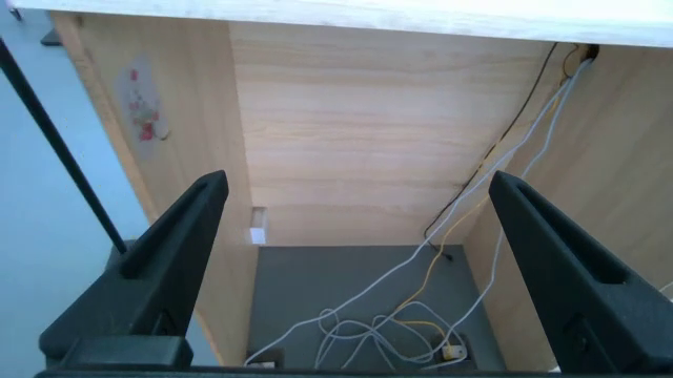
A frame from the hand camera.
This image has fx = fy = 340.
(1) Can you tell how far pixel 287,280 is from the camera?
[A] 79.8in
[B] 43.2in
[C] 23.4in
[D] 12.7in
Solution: B
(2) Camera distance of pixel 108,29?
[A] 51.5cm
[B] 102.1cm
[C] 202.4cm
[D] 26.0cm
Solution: D
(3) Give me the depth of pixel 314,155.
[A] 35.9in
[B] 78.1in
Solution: A
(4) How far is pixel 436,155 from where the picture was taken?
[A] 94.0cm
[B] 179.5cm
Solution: A
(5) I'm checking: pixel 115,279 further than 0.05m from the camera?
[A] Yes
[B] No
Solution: A
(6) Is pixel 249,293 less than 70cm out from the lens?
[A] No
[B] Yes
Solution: A
